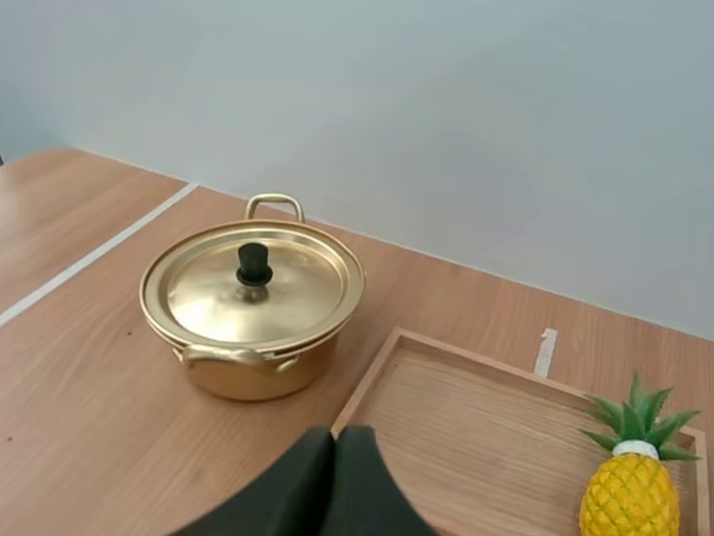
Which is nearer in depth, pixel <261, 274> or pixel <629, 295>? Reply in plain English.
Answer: That's pixel <261, 274>.
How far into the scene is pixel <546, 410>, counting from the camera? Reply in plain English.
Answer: Approximately 44.2 cm.
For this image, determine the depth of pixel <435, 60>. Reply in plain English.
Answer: Approximately 50.3 cm.
